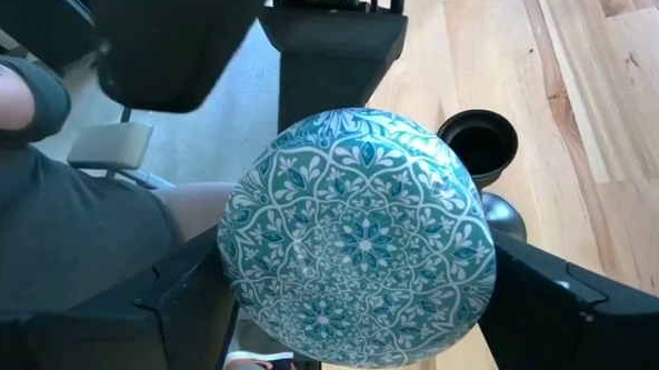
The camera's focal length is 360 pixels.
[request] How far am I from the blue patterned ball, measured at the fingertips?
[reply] about 1.3 inches
